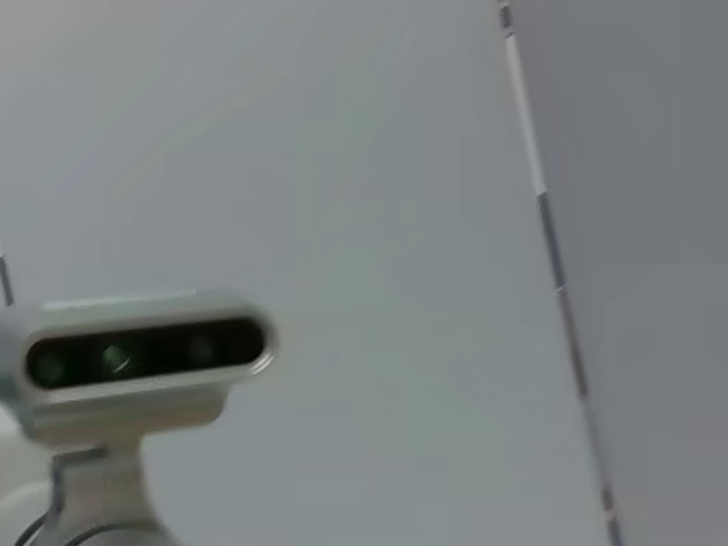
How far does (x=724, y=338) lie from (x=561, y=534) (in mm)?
237

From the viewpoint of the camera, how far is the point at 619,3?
0.797 meters

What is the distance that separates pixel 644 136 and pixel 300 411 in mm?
304

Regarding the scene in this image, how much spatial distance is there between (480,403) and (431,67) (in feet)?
0.827

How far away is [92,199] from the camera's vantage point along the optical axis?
84.6cm

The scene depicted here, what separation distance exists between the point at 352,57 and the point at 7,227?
0.904 feet

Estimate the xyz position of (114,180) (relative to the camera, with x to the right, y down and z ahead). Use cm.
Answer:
(-17.4, -6.4, 85.0)

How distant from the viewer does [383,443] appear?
897 millimetres

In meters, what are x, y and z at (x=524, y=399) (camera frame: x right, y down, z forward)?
(0.121, 0.095, 0.925)

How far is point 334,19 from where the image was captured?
35.20 inches

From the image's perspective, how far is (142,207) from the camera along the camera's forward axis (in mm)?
855

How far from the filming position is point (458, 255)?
91.4cm

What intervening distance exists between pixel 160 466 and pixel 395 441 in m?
0.172

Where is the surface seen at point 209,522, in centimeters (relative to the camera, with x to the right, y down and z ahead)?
(-11.0, 17.8, 86.4)

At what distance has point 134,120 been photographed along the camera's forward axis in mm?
855

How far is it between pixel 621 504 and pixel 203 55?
1.485 ft

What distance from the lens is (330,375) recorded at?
888 millimetres

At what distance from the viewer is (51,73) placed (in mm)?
840
